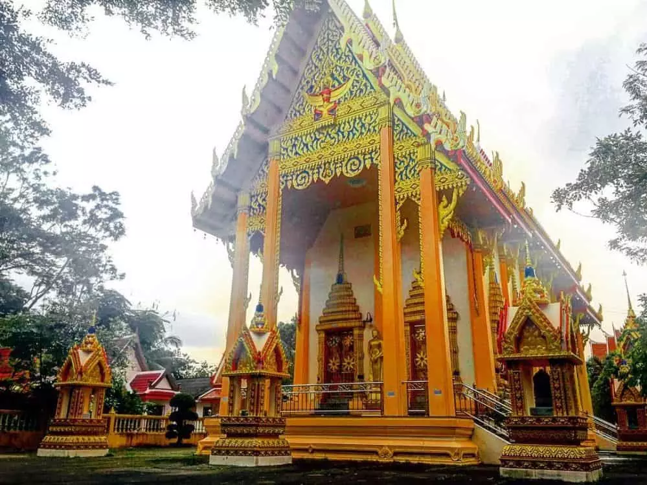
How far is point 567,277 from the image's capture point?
1337 cm

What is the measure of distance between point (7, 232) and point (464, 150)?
11.7m

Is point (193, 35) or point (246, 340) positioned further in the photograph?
point (246, 340)

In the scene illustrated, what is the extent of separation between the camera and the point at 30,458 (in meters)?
7.64

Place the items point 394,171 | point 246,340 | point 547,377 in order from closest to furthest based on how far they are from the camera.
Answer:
point 547,377 < point 246,340 < point 394,171

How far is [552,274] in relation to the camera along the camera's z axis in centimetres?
1291

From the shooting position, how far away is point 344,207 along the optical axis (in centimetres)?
1113

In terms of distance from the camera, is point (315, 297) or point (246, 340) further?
point (315, 297)

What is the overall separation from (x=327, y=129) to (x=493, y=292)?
14.5 feet

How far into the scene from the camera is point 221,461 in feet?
20.0

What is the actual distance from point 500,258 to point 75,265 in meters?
11.7

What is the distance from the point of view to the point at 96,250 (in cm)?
1578

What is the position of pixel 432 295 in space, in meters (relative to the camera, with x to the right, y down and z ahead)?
(1.45, 0.71, 6.99)

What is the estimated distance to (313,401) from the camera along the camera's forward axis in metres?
9.70

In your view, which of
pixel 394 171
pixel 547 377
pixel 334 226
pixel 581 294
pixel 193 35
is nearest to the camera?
pixel 193 35

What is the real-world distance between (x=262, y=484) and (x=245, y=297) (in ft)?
17.9

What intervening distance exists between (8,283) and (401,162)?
40.9 feet

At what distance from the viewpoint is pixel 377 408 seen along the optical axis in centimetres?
858

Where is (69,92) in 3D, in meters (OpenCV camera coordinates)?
(-2.32, -1.37, 4.79)

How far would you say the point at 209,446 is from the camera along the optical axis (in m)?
8.10

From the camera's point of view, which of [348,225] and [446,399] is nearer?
[446,399]

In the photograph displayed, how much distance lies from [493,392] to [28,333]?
9.23m

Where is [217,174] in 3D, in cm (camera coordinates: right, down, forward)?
(-196, -126, 970)
